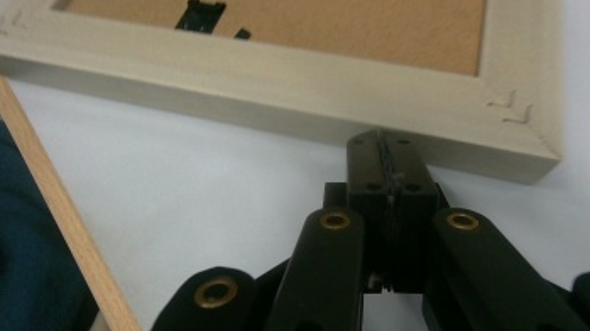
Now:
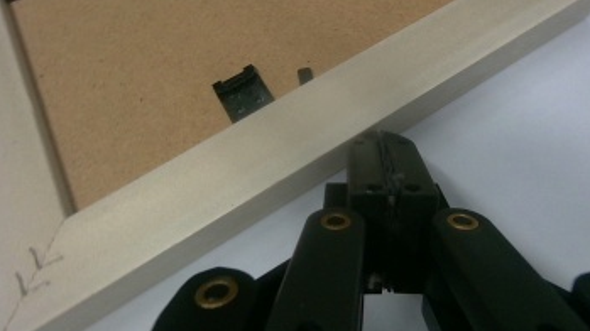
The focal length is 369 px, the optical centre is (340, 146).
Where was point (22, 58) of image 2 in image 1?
out of view
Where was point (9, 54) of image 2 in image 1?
out of view
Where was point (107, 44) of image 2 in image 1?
out of view
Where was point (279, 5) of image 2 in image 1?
out of view
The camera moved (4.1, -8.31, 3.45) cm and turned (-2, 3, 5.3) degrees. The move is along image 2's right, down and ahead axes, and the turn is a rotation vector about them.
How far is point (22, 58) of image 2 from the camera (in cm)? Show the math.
Same point in image 1: out of view, so can't triangulate
Depth by eye ≈ 16.5 cm
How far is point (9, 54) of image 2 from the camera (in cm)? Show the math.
Same point in image 1: out of view, so can't triangulate
Depth by eye ≈ 16.2 cm
